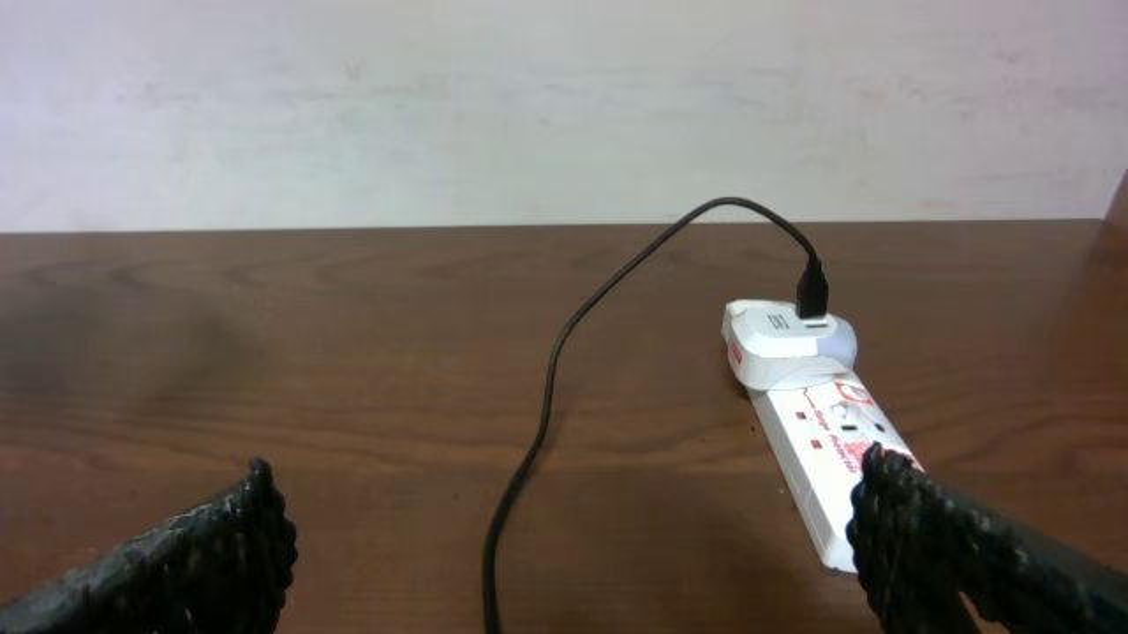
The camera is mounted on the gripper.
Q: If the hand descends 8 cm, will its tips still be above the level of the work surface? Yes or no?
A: Yes
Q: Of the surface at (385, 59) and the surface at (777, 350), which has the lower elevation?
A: It's the surface at (777, 350).
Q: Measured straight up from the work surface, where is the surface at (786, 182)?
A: Its height is 4.3 cm.
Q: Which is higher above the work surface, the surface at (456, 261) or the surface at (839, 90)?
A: The surface at (839, 90) is higher.
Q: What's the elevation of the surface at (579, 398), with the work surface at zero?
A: Its height is 0.0 cm.
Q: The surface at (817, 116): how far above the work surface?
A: It's 10.9 cm up.
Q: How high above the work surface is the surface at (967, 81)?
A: Its height is 13.9 cm.
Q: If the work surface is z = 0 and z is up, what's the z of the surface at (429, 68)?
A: Its height is 16.1 cm.
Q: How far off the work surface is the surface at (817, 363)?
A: Its height is 4.3 cm.
